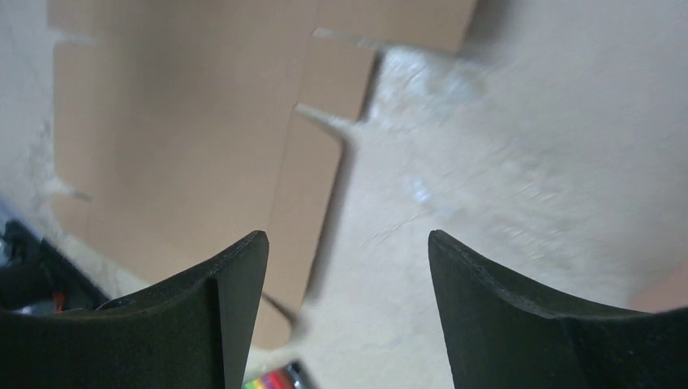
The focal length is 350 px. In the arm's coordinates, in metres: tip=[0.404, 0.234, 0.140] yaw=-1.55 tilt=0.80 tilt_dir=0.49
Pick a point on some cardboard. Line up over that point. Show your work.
Cardboard: pixel (194, 158)
Going straight down, the gripper lands at: (420, 190)
Offset right in the image ≈ -0.225 m
Offset up in the image ≈ 0.017 m
Image right, in the arm's axes = (cos(yaw), sin(yaw)) = (cos(-1.55), sin(-1.55)) = (0.021, -1.000)
Image up, in the arm's axes = (-sin(yaw), cos(yaw)) = (1.000, 0.021)
Move = offset right × image right + offset up × image up = -0.225 × (0.021, -1.000) + 0.017 × (1.000, 0.021) = (0.012, 0.225) m
Goal = tip + move = (0.404, 0.234) + (0.012, 0.225) = (0.416, 0.459) m
Length of the move = √(0.012² + 0.225²) = 0.225 m
Lined up already (within 0.02 m)? 0.225 ≥ 0.02, so no
